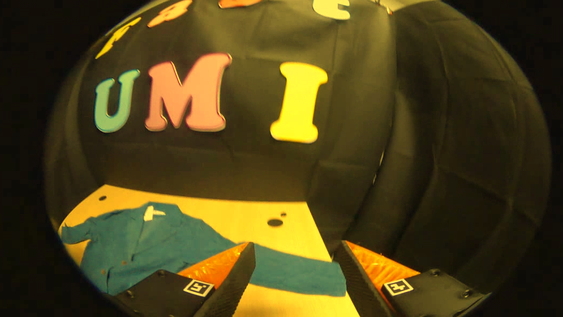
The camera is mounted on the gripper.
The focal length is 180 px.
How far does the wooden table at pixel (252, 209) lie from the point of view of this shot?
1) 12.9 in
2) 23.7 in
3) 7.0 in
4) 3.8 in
2)

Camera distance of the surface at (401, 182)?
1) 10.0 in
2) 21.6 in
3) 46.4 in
2)

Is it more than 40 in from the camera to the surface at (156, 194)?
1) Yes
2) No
2)

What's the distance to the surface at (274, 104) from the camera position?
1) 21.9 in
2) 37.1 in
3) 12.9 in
1)

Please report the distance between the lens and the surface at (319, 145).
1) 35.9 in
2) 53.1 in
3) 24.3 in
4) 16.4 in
3)

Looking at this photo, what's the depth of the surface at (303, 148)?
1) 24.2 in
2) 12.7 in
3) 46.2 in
1)

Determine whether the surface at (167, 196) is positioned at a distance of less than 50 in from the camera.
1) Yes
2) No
1)

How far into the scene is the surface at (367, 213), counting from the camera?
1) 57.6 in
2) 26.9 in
2)

